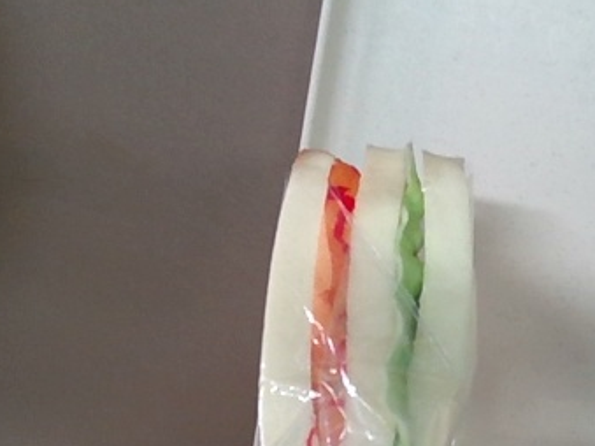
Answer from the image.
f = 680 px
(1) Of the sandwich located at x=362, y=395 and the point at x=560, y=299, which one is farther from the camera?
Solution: point at x=560, y=299
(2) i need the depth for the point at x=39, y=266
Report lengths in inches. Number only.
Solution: 12.6
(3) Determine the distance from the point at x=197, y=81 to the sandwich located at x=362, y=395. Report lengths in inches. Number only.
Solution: 6.9
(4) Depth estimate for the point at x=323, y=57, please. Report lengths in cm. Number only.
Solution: 24.8
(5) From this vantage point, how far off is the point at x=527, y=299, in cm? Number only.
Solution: 23.2
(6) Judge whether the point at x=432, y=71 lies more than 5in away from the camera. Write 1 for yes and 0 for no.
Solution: 1
